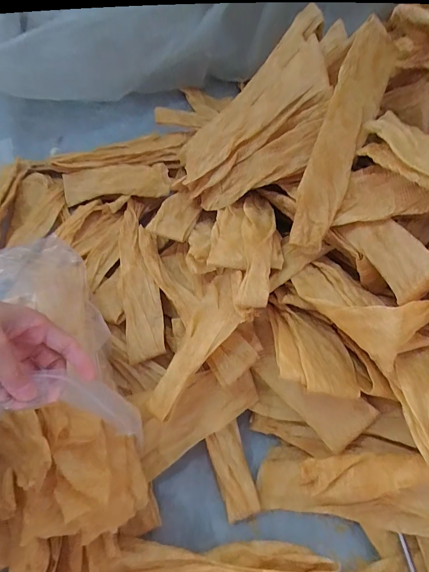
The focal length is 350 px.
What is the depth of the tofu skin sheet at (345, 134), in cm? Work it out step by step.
Edge pixels: (382, 23), (303, 249)
Physical span ≈ 35.0 cm
Span in pixels = √((382 − 303)² + (249 − 23)²) = 239 px
Distance = focal length × physical span / span in pixels = 350 × 35.0 / 239 = 51.3 cm
